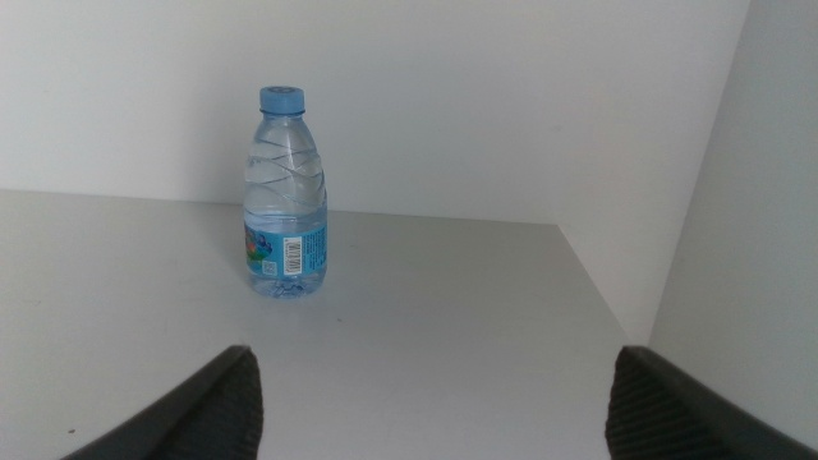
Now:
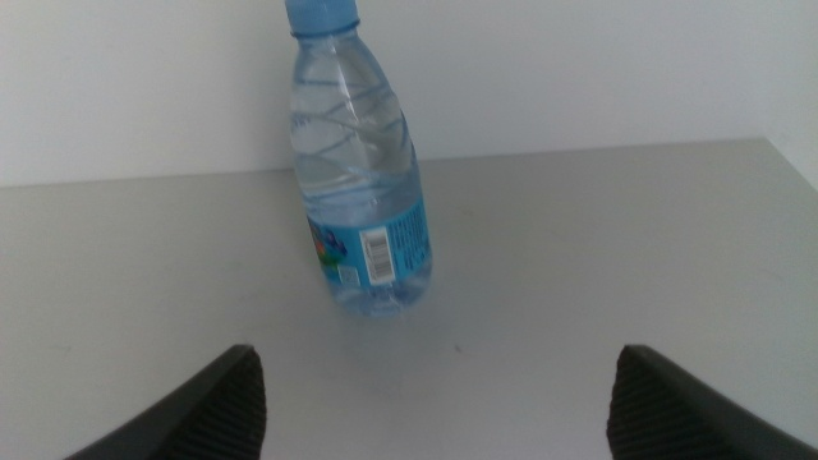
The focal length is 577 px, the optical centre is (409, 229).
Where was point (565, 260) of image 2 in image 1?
[415, 281]
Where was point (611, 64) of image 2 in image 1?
[461, 160]
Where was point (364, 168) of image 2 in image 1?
[293, 197]
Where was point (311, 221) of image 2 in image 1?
[248, 228]
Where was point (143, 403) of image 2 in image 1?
[112, 336]
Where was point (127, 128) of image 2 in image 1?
[84, 148]
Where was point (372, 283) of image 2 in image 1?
[285, 274]
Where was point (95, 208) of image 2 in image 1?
[47, 208]
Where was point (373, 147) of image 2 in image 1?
[301, 186]
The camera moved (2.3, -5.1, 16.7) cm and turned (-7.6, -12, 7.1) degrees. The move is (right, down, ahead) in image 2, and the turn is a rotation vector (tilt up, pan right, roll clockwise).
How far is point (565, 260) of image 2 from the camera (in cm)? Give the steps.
Same point in image 1: (415, 281)
Lens distortion: small
Corrected for the turn = (415, 281) rotated by (7.6, 12, -7.1) degrees = (539, 196)
Disparity in y = 196 - 260 = -64 px
Pixels from centre = 196 - 229 = -33 px
Depth = (focal length * move down - pixels from centre * move ahead) / disparity = (577 * (-5.1) - (-33) * 16.7) / (-64) = (-2942.7 - (-551.1)) / (-64) = -2391.6 / (-64) = 37.4 cm
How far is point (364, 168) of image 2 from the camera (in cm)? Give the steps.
Same point in image 1: (293, 197)
Lens distortion: small
Corrected for the turn = (293, 197) rotated by (7.6, 12, -7.1) degrees = (407, 128)
Disparity in x = 407 - 364 = 43 px
Pixels from centre = 407 - 409 = -2 px
Depth = (focal length * move right - pixels from centre * move ahead) / disparity = (577 * 2.3 - (-2) * 16.7) / 43 = (1327.1 - (-33.4)) / 43 = 1360.5 / 43 = 31.6 cm
